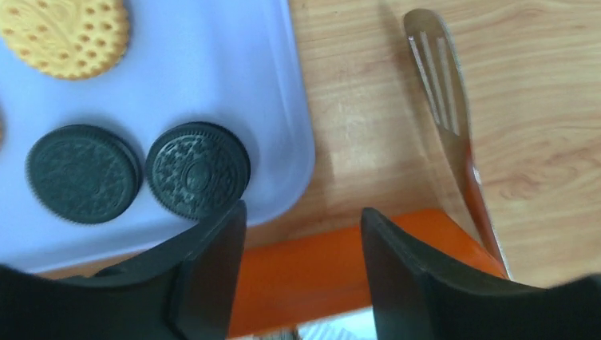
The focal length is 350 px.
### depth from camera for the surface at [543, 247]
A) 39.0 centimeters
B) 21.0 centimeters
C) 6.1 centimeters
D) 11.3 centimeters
B)

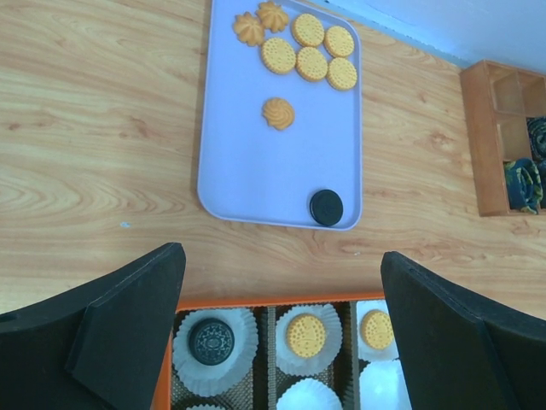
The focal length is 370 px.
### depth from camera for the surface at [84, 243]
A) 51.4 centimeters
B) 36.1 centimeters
B)

